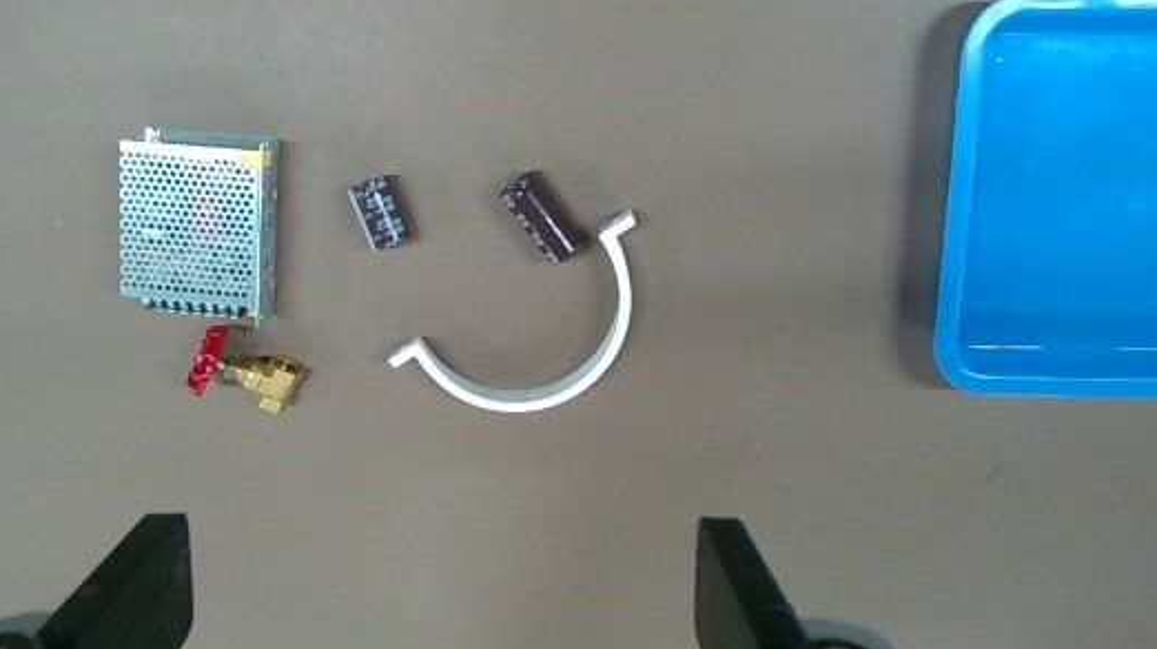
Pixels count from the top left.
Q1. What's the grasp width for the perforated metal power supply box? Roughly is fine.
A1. about 11 centimetres

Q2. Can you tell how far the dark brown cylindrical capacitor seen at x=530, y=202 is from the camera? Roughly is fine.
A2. about 58 centimetres

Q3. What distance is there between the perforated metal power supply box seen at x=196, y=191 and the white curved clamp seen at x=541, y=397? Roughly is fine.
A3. about 28 centimetres

